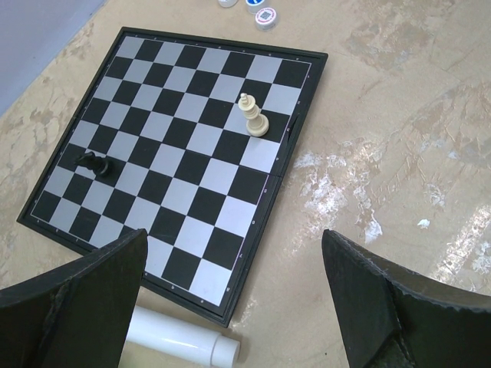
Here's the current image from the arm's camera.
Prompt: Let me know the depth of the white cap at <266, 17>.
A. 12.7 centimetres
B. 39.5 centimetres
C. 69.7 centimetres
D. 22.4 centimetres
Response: B

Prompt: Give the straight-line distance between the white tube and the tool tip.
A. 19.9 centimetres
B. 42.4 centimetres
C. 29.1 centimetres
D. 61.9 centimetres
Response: A

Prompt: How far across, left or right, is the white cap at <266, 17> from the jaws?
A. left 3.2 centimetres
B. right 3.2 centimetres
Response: B

